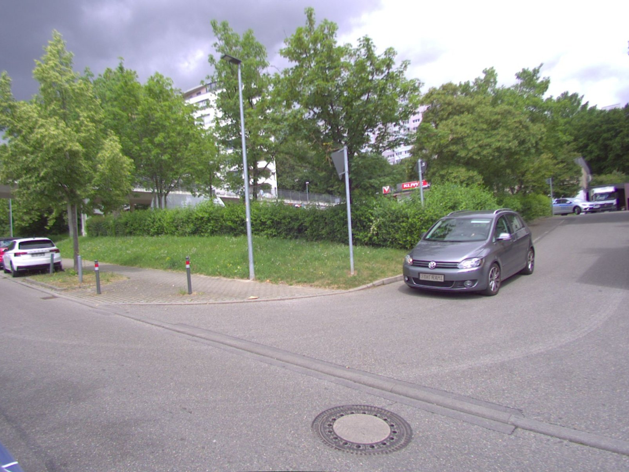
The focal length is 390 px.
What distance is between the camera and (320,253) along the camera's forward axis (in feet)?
39.7

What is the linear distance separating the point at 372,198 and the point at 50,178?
33.8ft

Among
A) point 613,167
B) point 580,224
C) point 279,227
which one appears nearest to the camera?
point 279,227

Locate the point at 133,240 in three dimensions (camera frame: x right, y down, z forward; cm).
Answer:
(-1040, 25, 2191)

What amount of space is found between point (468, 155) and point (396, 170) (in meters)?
4.95

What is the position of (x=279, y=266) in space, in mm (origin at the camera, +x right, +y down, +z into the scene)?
(-1036, 856, 11328)

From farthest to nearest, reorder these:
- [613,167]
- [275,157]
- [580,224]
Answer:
[613,167] > [580,224] > [275,157]

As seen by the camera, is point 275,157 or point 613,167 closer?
point 275,157

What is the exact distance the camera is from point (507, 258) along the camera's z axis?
26.9ft

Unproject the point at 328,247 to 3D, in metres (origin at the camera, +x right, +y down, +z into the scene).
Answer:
(0.45, 0.39, 13.25)

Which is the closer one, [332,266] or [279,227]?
[332,266]

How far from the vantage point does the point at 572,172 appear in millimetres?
45278

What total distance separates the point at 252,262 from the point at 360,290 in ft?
10.9

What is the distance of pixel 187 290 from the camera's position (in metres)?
9.83

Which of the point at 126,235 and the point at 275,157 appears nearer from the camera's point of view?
the point at 275,157

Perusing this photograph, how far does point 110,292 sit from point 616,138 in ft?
302

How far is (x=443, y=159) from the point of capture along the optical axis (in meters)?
16.9

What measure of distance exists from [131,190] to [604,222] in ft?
72.8

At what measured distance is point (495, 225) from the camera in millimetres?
8943

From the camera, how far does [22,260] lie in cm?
1455

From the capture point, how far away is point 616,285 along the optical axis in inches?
315

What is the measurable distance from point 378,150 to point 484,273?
7.41 meters

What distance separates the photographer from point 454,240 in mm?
8392
